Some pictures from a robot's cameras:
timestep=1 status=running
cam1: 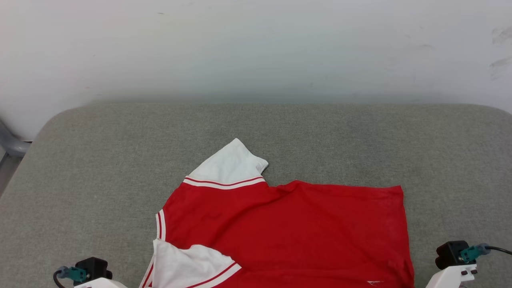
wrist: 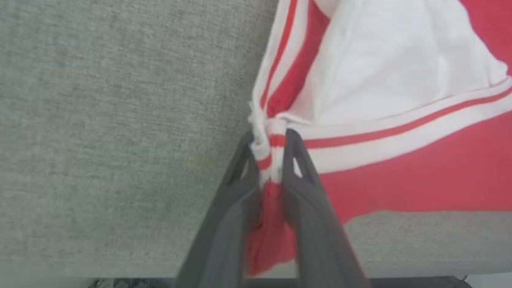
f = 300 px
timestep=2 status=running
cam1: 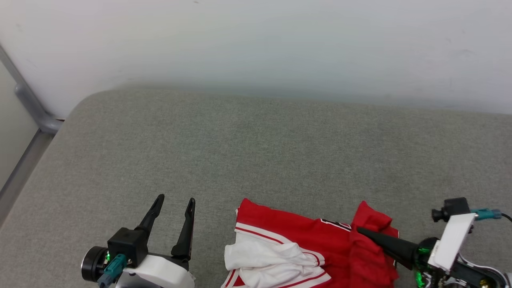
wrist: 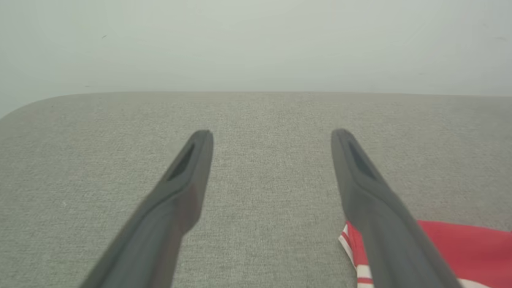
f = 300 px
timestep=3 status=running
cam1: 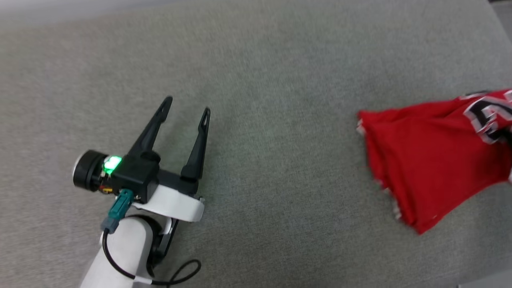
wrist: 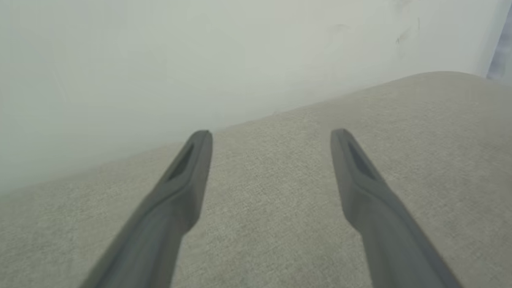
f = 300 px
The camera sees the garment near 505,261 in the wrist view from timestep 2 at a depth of 21.9cm.
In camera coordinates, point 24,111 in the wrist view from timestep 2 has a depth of 46.5cm.
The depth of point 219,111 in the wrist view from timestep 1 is 12.6cm.
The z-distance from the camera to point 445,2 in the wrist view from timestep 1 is 12.1cm.
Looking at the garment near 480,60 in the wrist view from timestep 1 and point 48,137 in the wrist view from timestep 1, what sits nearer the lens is point 48,137 in the wrist view from timestep 1.
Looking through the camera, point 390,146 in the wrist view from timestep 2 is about 34.9cm away.
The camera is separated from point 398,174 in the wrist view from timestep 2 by 30.9cm.
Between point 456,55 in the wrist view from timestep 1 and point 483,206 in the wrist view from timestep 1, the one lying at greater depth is point 483,206 in the wrist view from timestep 1.
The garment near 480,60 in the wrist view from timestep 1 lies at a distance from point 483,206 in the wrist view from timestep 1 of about 9.2cm.
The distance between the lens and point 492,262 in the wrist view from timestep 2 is 21.9cm.
